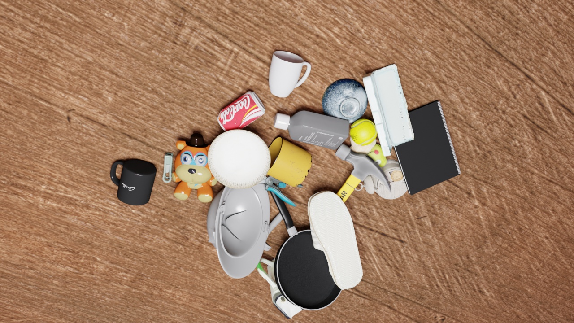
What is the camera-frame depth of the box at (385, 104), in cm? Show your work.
Edge pixels: (378, 69), (399, 145)
Physical span across the line of sight ≈ 18.9 cm
Span in pixels = √((399 - 378)² + (145 - 69)²) = 79 px
Focal length ≈ 410 px
Depth = focal length · physical span / span in pixels = 410 · 18.9 / 79 = 98.1 cm
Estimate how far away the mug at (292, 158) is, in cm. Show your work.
Edge pixels: (268, 146), (310, 167)
Physical span across the line of sight ≈ 11.7 cm
Span in pixels = √((310 - 268)² + (167 - 146)²) = 47 px
Depth = focal length · physical span / span in pixels = 410 · 11.7 / 47 = 102.1 cm
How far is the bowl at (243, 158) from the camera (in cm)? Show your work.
Edge pixels: (207, 158), (270, 158)
Physical span across the line of sight ≈ 15.0 cm
Span in pixels = 270 - 207 = 63 px
Depth = focal length · physical span / span in pixels = 410 · 15.0 / 63 = 97.6 cm
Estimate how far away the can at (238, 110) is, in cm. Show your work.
Edge pixels: (221, 127), (260, 99)
Physical span across the line of sight ≈ 11.2 cm
Span in pixels = √((260 - 221)² + (127 - 99)²) = 48 px
Depth = focal length · physical span / span in pixels = 410 · 11.2 / 48 = 95.7 cm
